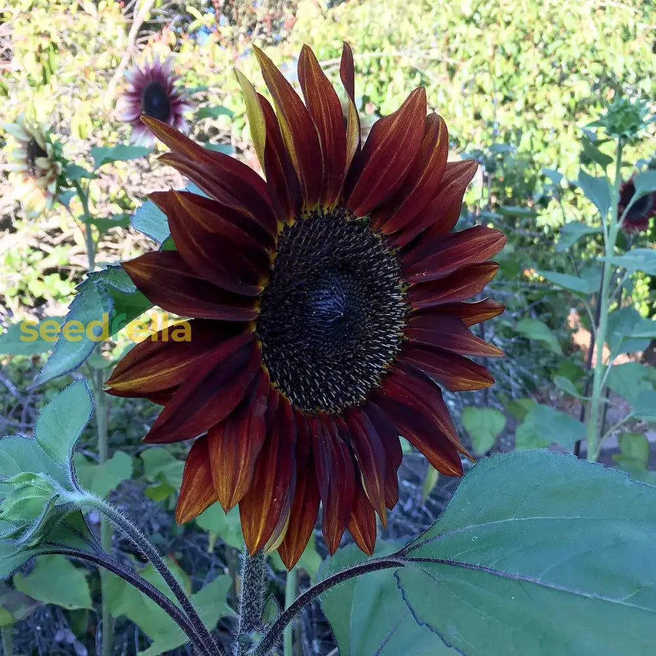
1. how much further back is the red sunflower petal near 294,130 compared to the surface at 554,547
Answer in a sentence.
My estimate is 3.4 cm.
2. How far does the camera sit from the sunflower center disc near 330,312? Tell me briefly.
Depth: 27.9 cm.
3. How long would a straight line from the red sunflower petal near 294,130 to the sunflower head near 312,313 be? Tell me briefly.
About 5.6 cm.
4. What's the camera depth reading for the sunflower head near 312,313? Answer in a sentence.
Its depth is about 27.5 cm.
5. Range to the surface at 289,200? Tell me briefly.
Estimated at 27.1 cm.
